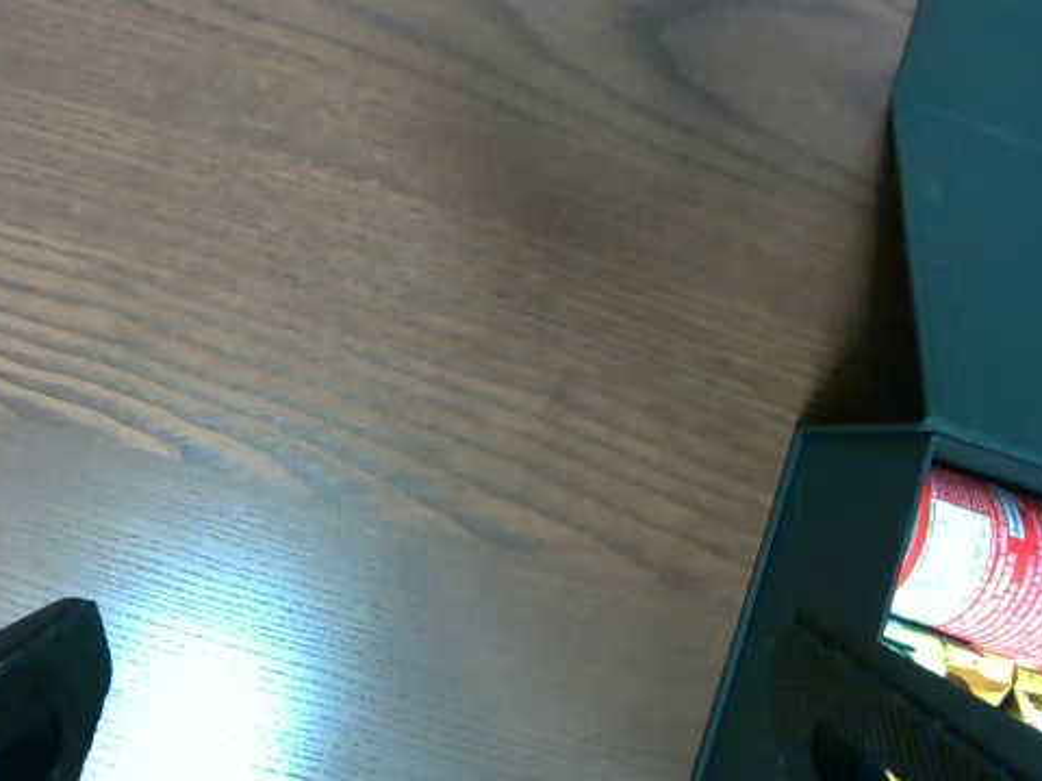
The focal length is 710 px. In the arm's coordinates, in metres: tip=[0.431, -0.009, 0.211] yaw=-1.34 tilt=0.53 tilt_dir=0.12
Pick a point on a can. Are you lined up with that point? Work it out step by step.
Can: at (1008, 578)
Going straight down, the gripper lands at: (398, 503)
Gap right in the image ≈ 0.223 m
Gap up in the image ≈ -0.022 m
Image right, in the arm's axes = (cos(yaw), sin(yaw)) = (cos(-1.34), sin(-1.34)) = (0.229, -0.973)
Image up, in the arm's axes = (-sin(yaw), cos(yaw)) = (0.973, 0.229)
Move = gap right × image right + gap up × image up = 0.223 × (0.229, -0.973) + (-0.022) × (0.973, 0.229) = (0.030, -0.222) m
Goal = tip + move = (0.431, -0.009) + (0.030, -0.222) = (0.461, -0.231) m
Length of the move = √(0.030² + (-0.222)²) = 0.224 m
Lined up (within 0.02 m)? 0.224 ≥ 0.02, so no
